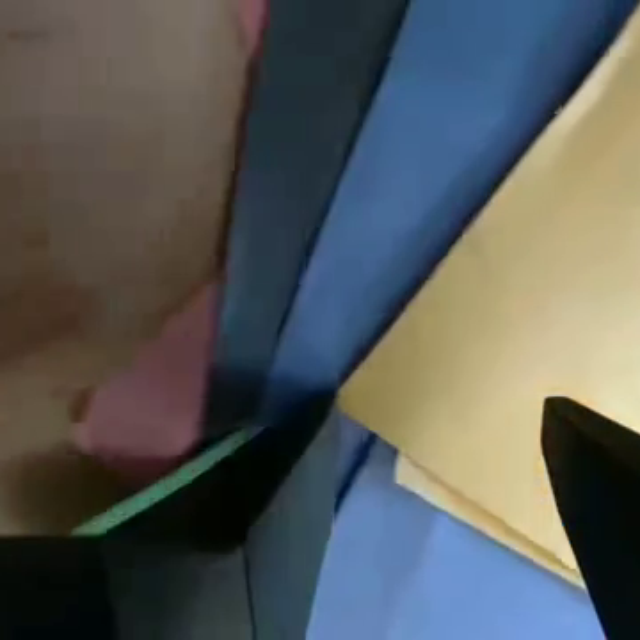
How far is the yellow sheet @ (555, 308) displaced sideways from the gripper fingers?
Right by 1.2 in
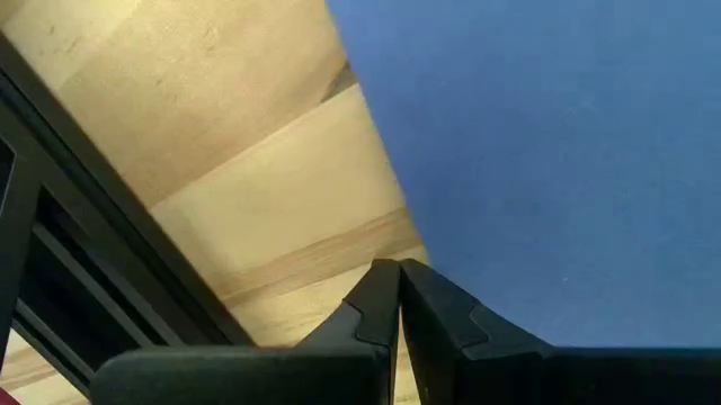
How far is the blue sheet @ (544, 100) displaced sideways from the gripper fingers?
Right by 1.2 in
